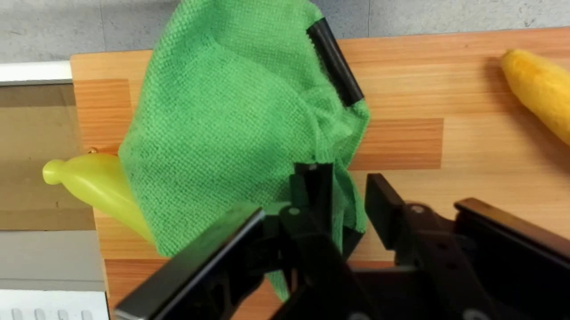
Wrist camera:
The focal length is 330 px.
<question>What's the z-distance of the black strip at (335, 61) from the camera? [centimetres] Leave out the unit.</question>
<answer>17</answer>
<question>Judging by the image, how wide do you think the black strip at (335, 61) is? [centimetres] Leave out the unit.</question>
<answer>1</answer>
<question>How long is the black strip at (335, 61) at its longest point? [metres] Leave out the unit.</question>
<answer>0.05</answer>
